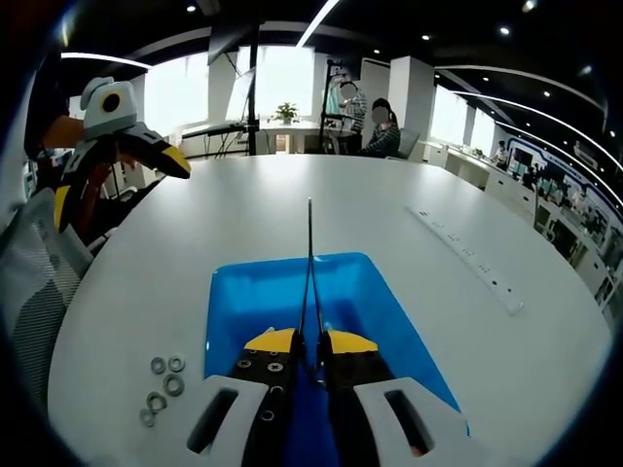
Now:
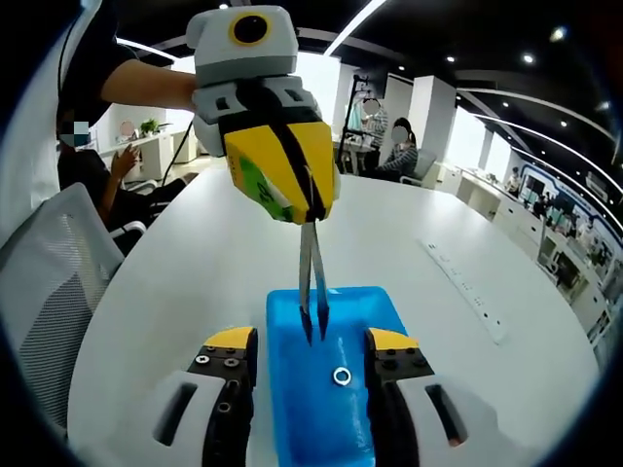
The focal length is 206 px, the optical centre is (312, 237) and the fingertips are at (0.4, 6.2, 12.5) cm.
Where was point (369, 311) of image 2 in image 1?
[352, 282]
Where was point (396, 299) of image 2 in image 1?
[384, 266]
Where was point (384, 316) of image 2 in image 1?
[371, 287]
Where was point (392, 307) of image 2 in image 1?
[380, 276]
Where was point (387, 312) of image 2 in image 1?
[374, 282]
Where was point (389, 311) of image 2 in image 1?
[376, 281]
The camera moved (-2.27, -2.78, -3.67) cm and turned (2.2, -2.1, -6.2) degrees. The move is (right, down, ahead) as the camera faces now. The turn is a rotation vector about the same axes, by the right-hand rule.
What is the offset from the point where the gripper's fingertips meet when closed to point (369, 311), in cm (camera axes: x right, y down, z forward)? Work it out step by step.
In image 1: (352, 282)
Lens distortion: too large to triangulate
Depth by eye ≈ 21.3 cm
Right of the camera ≈ 6.3 cm
Down from the camera ≈ 8.3 cm
From the fingertips = (right, down, depth) - fingertips = (6.3, 8.3, 21.3) - (0.4, 6.2, 12.5) = (5.9, 2.1, 8.8) cm
Is that point where the fingertips would close? no
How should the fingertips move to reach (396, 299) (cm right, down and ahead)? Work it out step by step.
In image 1: (384, 266)
Lens distortion: too large to triangulate
Depth by eye ≈ 26.4 cm
Right of the camera ≈ 11.8 cm
Down from the camera ≈ 8.6 cm
From the fingertips = (right, down, depth) - fingertips = (11.8, 8.6, 26.4) - (0.4, 6.2, 12.5) = (11.4, 2.4, 13.9) cm
Is that point where the fingertips would close? no
